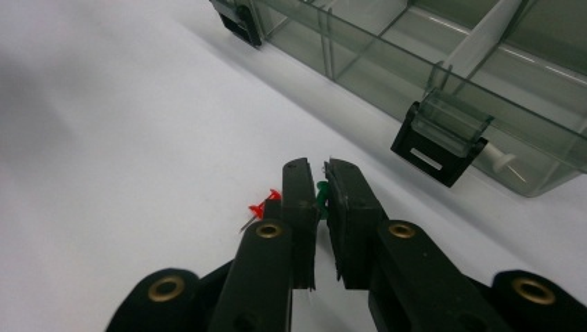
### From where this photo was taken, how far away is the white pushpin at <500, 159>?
10.2 centimetres or so.

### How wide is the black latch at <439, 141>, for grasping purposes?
That'd be about 2.6 centimetres.

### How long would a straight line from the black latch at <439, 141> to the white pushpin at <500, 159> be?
They're about 2.1 centimetres apart.

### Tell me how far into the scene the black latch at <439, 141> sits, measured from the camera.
The camera is 10.3 centimetres from the black latch at <439, 141>.

